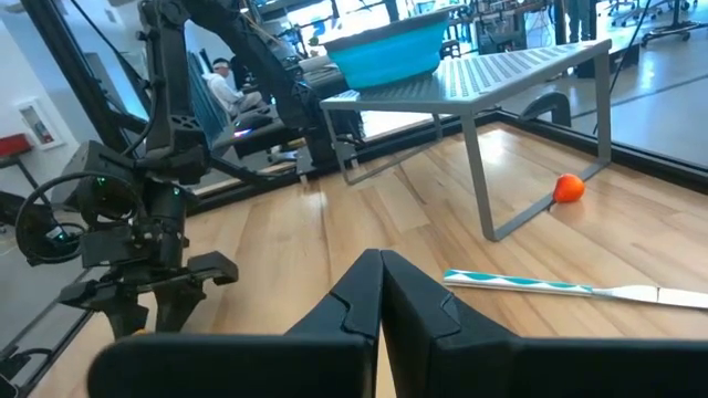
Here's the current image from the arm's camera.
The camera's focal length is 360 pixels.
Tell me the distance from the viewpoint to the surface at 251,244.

around 54.0 cm

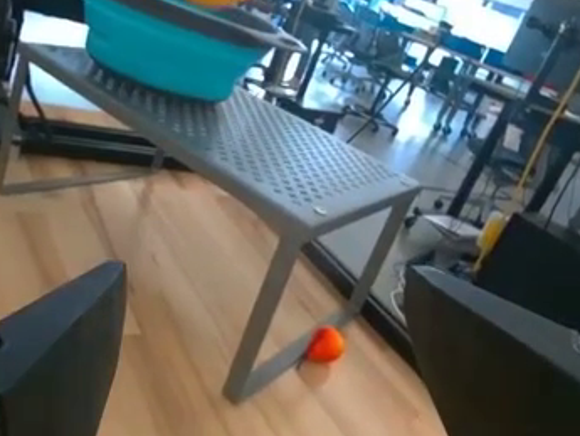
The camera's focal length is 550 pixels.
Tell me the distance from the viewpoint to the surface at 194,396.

around 39.2 cm

